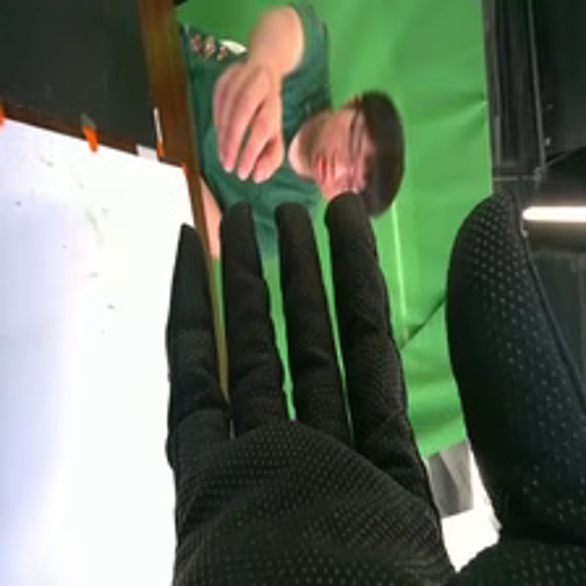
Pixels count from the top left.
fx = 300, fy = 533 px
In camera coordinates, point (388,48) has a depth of 132.7 centimetres.
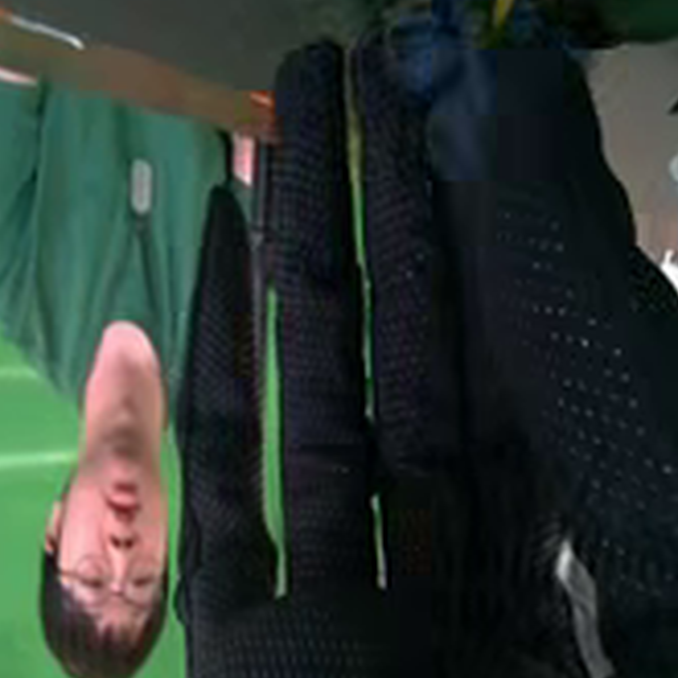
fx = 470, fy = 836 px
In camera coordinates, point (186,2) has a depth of 15.5 centimetres.
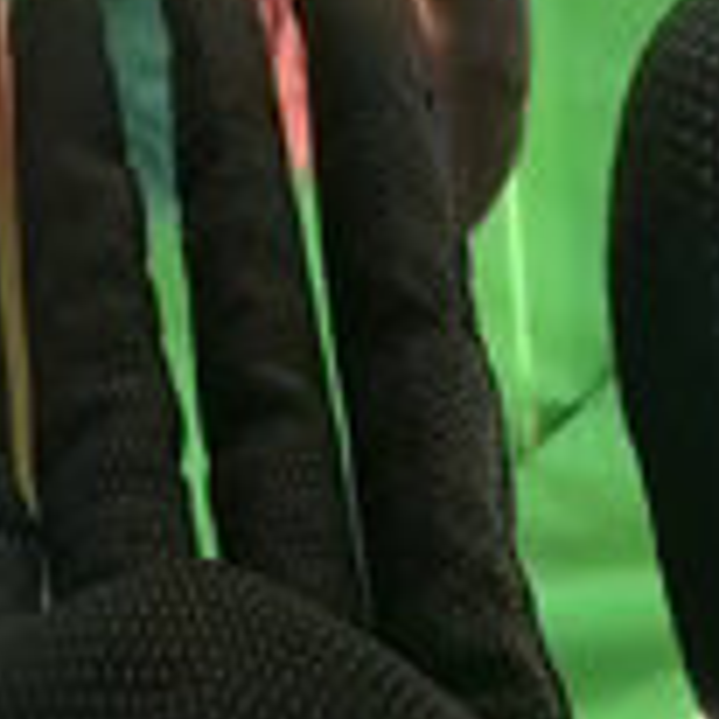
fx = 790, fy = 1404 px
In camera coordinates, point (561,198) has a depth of 148.5 centimetres.
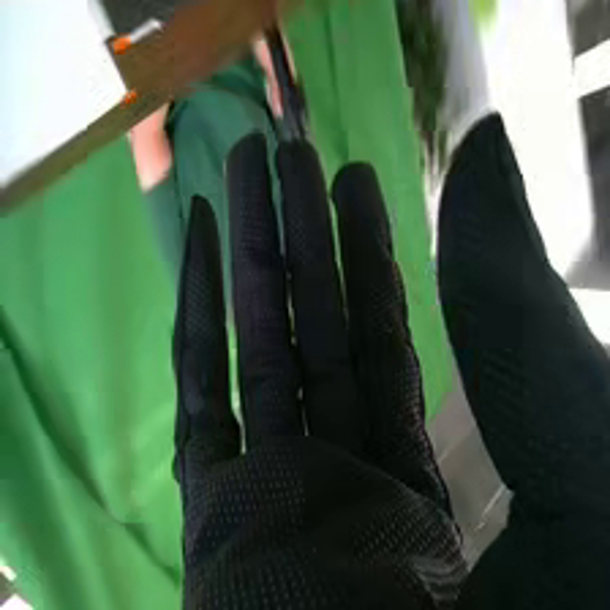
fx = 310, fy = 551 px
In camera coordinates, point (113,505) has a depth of 124.1 centimetres.
